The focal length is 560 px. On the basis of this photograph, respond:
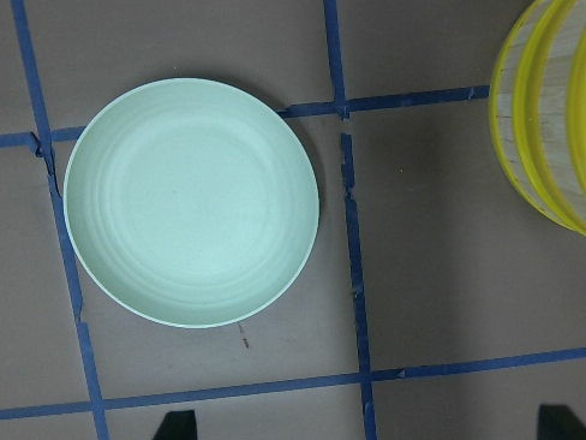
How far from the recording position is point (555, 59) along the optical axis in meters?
0.351

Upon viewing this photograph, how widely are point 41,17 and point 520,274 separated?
448 mm

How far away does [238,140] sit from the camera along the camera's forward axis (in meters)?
0.455

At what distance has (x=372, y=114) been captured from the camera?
45.6 cm

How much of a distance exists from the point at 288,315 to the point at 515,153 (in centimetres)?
23.2

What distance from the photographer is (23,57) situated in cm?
45.2

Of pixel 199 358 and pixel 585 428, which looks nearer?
pixel 585 428

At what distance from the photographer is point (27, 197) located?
18.67 inches

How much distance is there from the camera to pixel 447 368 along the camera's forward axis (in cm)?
49.9

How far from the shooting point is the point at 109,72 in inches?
17.84

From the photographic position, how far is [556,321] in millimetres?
488

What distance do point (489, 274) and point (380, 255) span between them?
0.098 m

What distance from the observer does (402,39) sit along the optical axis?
0.444 metres

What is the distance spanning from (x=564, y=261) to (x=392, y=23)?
253 millimetres

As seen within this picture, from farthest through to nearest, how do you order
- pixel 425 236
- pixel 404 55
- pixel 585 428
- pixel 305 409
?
pixel 305 409 > pixel 425 236 > pixel 404 55 > pixel 585 428

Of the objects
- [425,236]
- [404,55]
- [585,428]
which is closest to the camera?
[585,428]

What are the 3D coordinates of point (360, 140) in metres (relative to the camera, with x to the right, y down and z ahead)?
(0.056, -0.066, 0.460)

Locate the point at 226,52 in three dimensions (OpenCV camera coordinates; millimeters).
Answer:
(-53, -134, 448)

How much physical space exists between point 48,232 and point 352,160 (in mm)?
263

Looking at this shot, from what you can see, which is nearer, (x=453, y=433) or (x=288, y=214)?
(x=288, y=214)

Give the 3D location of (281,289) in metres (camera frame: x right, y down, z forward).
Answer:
(-0.009, 0.057, 0.459)

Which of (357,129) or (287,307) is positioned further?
(287,307)
